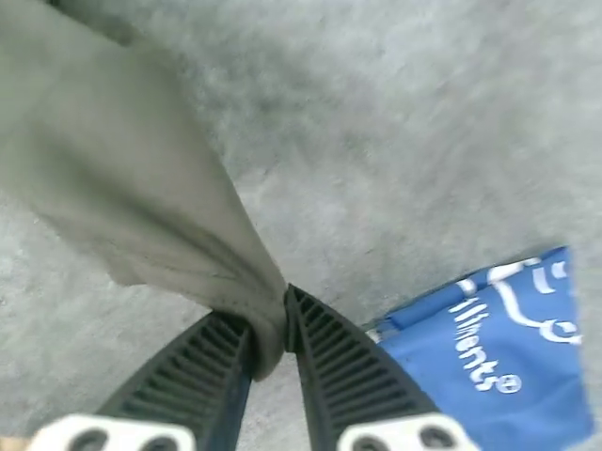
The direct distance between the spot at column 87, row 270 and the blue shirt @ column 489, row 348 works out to 0.259 m.
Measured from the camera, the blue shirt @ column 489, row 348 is 0.289 m away.
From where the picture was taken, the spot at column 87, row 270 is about 0.244 m away.
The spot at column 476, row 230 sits 0.285 m from the camera.
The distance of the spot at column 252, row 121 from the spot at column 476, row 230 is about 0.163 m.
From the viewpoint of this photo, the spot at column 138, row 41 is 0.221 m away.
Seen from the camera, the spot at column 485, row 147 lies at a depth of 0.272 m.
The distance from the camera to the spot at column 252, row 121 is 0.241 m.
